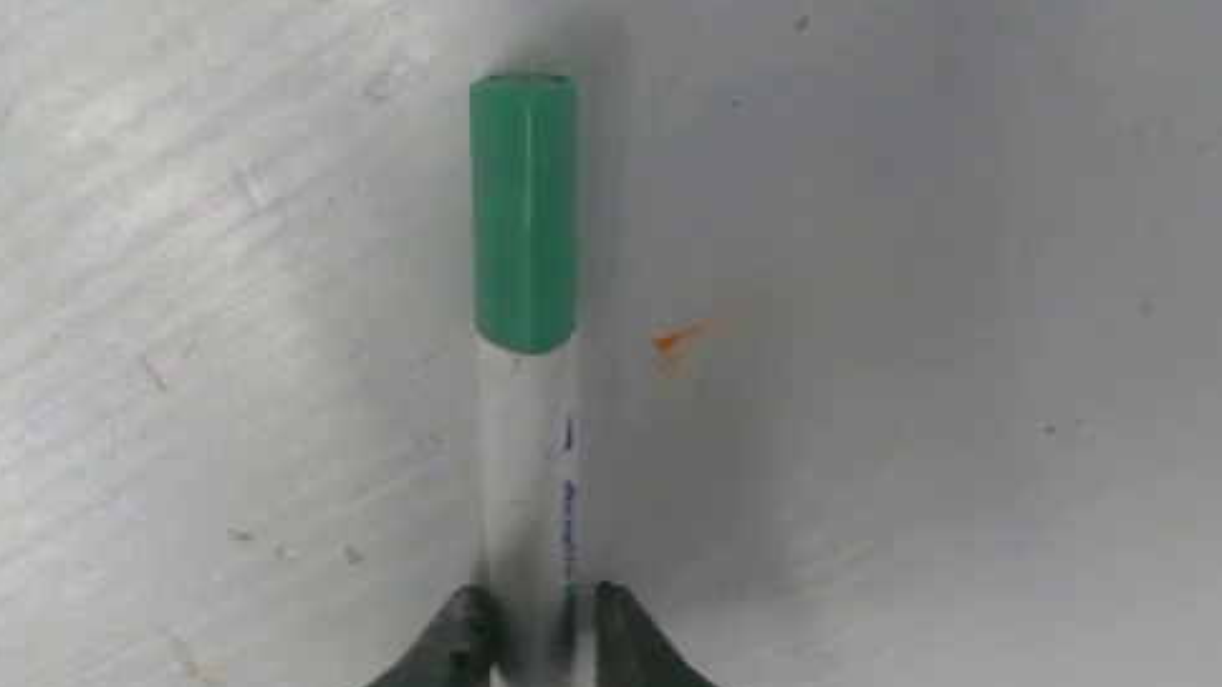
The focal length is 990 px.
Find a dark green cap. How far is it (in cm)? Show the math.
Location: (526, 114)
Opposite edges: (522, 74), (522, 352)
Size in the image = 352 - 74 = 278 px
Real size ≈ 3.2 cm
Depth = focal length · real size / size in the image = 990 · 3.2 / 278 = 11.4 cm
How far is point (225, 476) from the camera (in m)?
0.14
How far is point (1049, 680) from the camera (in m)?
0.16
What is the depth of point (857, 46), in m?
0.11
